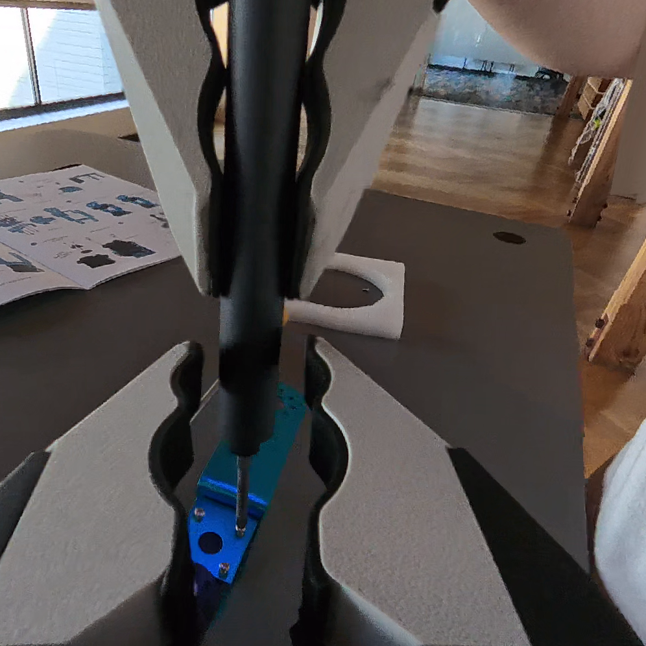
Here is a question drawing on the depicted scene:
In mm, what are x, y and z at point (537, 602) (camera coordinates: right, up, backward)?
(27, -37, -68)

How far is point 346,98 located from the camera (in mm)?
117

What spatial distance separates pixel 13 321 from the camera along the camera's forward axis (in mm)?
339

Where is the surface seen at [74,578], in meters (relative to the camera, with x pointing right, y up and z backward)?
(-0.034, -0.035, -0.063)

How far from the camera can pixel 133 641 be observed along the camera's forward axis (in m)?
0.062

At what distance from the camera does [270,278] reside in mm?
126

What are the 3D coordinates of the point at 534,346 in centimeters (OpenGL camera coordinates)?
(15.3, -2.3, -41.5)

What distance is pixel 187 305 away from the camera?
393 mm

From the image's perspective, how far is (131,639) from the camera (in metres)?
0.061

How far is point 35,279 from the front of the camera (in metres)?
0.372

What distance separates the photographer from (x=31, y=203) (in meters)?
0.537

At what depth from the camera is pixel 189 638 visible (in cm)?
17.2
